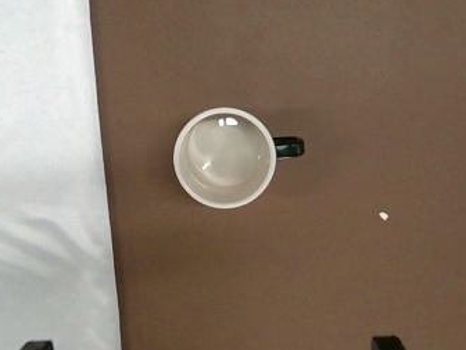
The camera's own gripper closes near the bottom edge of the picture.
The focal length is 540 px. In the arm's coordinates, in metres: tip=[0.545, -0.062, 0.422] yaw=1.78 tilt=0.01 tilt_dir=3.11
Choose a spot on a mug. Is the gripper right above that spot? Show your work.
Mug: pixel (226, 157)
Where the gripper would land: (235, 166)
Offset right in the picture ≈ -0.008 m
Offset up in the picture ≈ 0.009 m
Picture right, in the arm's axes = (cos(yaw), sin(yaw)) = (cos(1.78), sin(1.78)) = (-0.208, 0.978)
Picture up, in the arm's axes = (-sin(yaw), cos(yaw)) = (-0.978, -0.208)
Move = offset right × picture right + offset up × picture up = -0.008 × (-0.208, 0.978) + 0.009 × (-0.978, -0.208) = (-0.007, -0.010) m
Target = tip + move = (0.545, -0.062) + (-0.007, -0.010) = (0.538, -0.072) m
Length of the move = √((-0.007)² + (-0.010)²) = 0.012 m
Lined up (within 0.02 m)? 0.012 < 0.02, so yes
